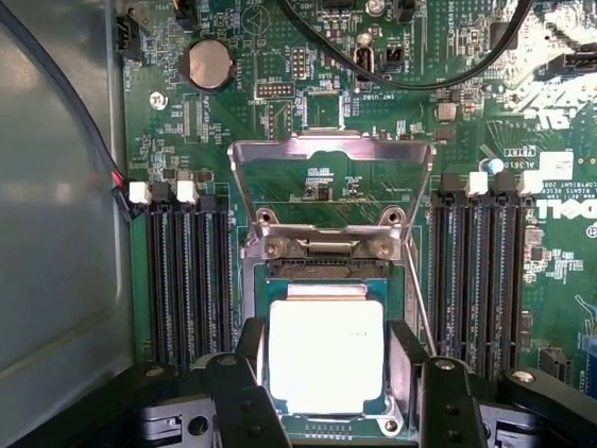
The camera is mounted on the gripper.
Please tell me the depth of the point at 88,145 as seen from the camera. ~16.5 cm.
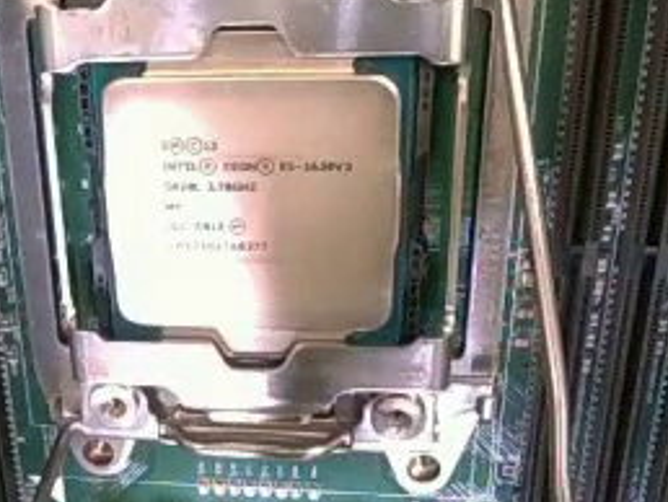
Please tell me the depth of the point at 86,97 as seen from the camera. ~15.2 cm.
